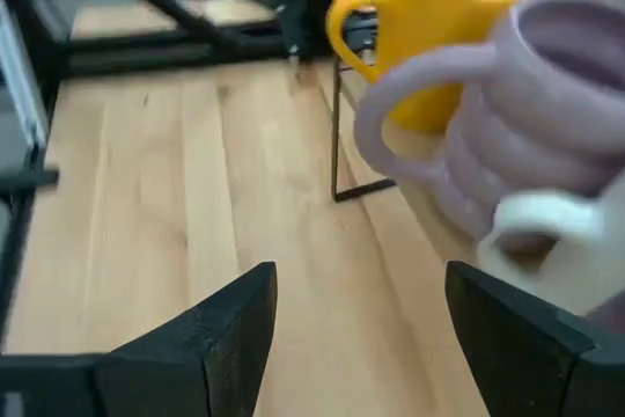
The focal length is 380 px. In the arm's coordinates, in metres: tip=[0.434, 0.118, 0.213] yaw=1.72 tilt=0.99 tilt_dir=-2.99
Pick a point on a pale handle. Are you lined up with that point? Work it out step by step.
Pale handle: pixel (553, 213)
Going straight down, the gripper lands at: (340, 406)
Gap right in the image ≈ 0.064 m
Gap up in the image ≈ 0.024 m
Image right, in the arm's axes = (cos(yaw), sin(yaw)) = (cos(1.72), sin(1.72)) = (-0.149, 0.989)
Image up, in the arm's axes = (-sin(yaw), cos(yaw)) = (-0.989, -0.149)
Move = gap right * image right + gap up * image up = 0.064 * (-0.149, 0.989) + 0.024 * (-0.989, -0.149) = (-0.033, 0.060) m
Goal = tip + move = (0.434, 0.118) + (-0.033, 0.060) = (0.401, 0.178) m
Distance to move = sqrt((-0.033)^2 + 0.060^2) = 0.068 m
Lined up (within 0.02 m)? 0.068 >= 0.02, so no
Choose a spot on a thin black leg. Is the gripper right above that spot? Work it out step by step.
Thin black leg: pixel (339, 196)
Going straight down, the gripper lands at: (340, 406)
Gap right in the image ≈ 0.000 m
Gap up in the image ≈ 0.202 m
Image right, in the arm's axes = (cos(yaw), sin(yaw)) = (cos(1.72), sin(1.72)) = (-0.149, 0.989)
Image up, in the arm's axes = (-sin(yaw), cos(yaw)) = (-0.989, -0.149)
Move = gap right * image right + gap up * image up = 0.000 * (-0.149, 0.989) + 0.202 * (-0.989, -0.149) = (-0.200, -0.030) m
Goal = tip + move = (0.434, 0.118) + (-0.200, -0.030) = (0.234, 0.088) m
Distance to move = sqrt((-0.200)^2 + (-0.030)^2) = 0.202 m
Lined up (within 0.02 m)? 0.202 >= 0.02, so no
